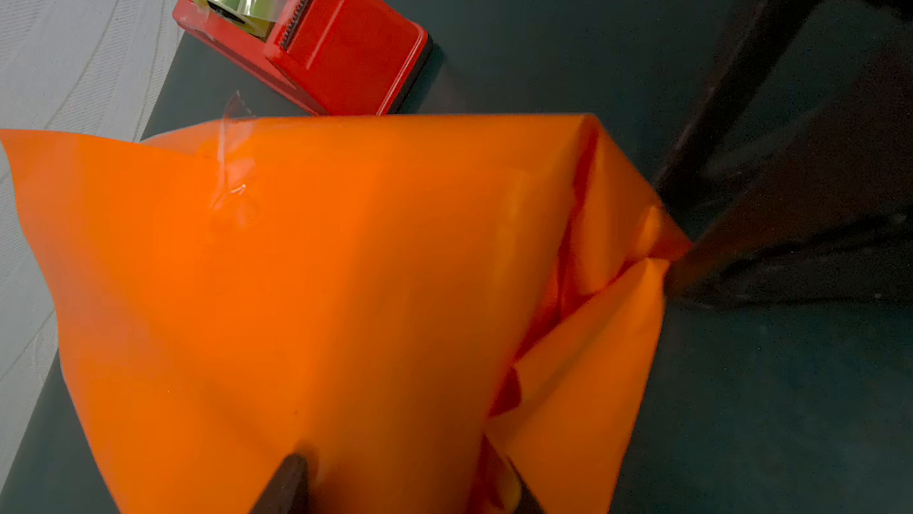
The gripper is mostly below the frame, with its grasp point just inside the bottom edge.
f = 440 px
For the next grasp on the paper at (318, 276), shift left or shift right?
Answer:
left
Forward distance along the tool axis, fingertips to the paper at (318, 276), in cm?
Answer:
3
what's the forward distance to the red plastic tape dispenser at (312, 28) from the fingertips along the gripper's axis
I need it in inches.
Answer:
5
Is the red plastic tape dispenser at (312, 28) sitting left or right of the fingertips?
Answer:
left
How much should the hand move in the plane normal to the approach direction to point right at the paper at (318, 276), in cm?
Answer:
2 to the left, 3 up
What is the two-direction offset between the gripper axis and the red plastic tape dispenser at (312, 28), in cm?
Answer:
3 to the left, 8 up
